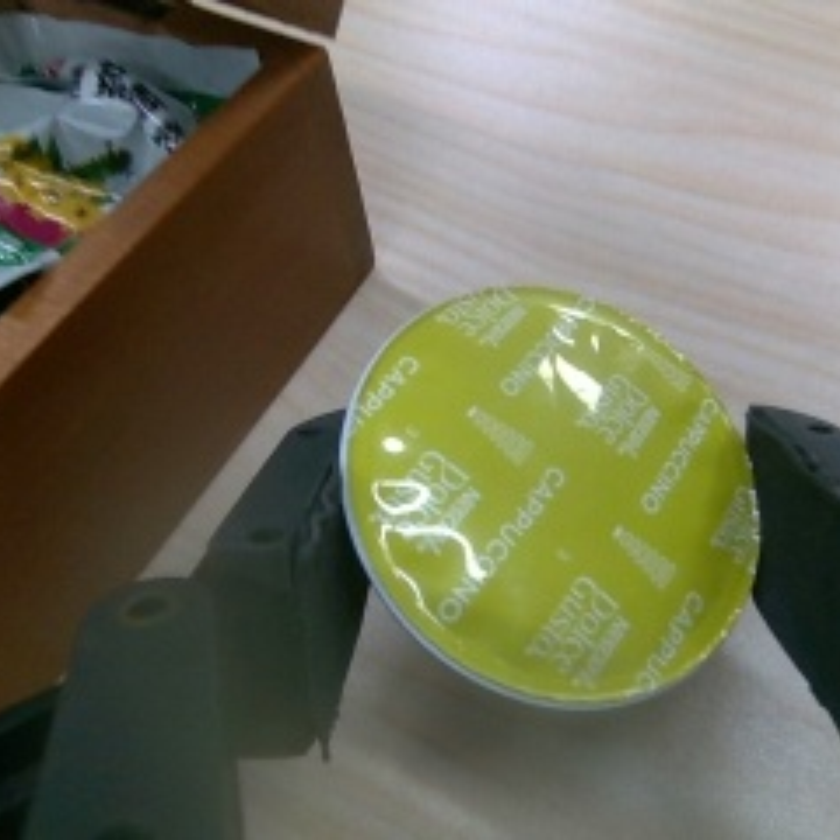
How wide is the lid at (551, 498) where the fingers would close on it? No need to be exact. Tell me briefly. -> I'd estimate 48 mm.
The lid at (551, 498) is how far from the box at (15, 498)? No need to be exact. Tell me briefly. -> Best guess: 70 mm.
